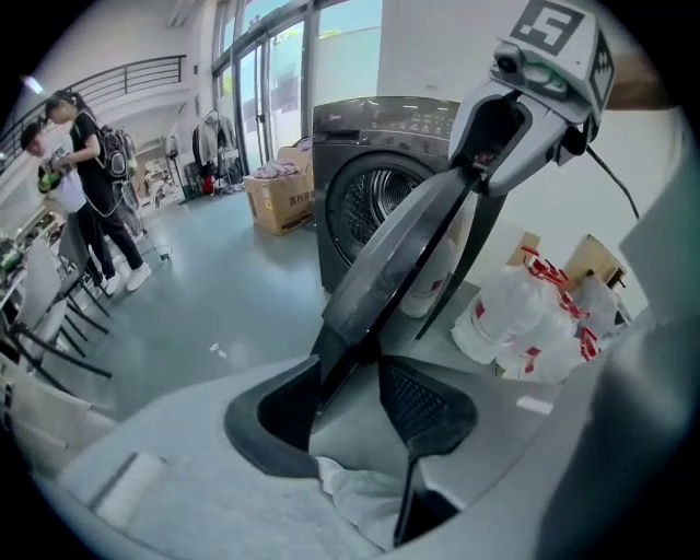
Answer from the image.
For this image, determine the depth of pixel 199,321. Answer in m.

About 0.70 metres

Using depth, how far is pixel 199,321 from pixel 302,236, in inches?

About 38 inches

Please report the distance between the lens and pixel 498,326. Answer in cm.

About 51 centimetres

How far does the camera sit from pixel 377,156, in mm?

About 385 millimetres

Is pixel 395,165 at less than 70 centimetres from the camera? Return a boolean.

True

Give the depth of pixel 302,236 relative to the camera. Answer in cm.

About 135 centimetres

